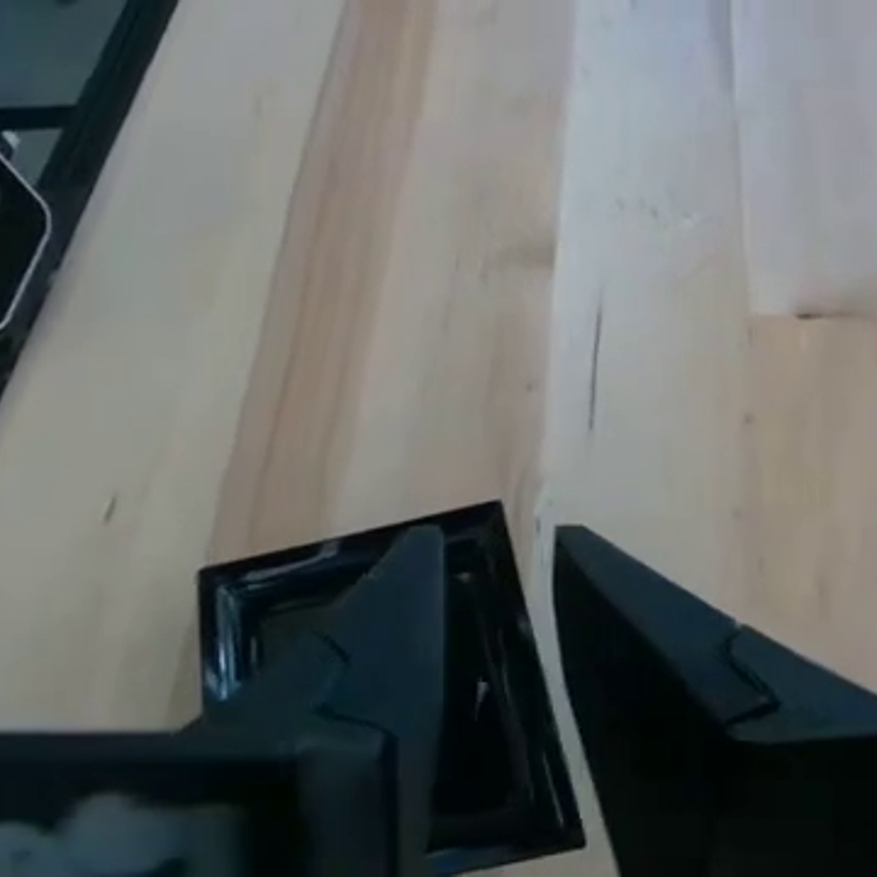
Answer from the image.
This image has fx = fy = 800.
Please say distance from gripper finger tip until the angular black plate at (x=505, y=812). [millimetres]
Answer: 50 mm from the fingertips.
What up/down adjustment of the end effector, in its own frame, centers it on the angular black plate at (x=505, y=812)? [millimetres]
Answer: Move the gripper 50 mm down.
